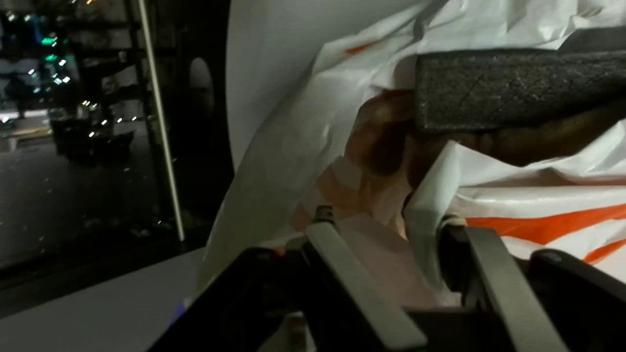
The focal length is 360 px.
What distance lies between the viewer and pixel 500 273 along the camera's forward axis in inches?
4.09

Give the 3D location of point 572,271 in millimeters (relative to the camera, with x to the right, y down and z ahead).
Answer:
(79, 29, 111)

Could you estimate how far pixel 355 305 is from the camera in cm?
8.6

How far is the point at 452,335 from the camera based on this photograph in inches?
3.36

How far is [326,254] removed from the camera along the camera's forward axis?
11.4 centimetres

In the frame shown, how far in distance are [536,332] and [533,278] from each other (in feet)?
0.16

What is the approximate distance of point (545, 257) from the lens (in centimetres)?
11.9

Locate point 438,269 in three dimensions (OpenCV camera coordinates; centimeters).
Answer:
(5.0, 3.7, 14.6)

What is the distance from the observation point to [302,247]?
125 millimetres

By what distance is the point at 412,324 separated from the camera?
0.251 feet

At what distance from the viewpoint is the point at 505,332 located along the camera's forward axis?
0.261ft

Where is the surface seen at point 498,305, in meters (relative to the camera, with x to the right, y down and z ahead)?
(0.045, 0.032, 0.089)

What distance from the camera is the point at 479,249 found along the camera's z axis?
4.94 inches

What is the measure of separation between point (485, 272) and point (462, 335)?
28mm
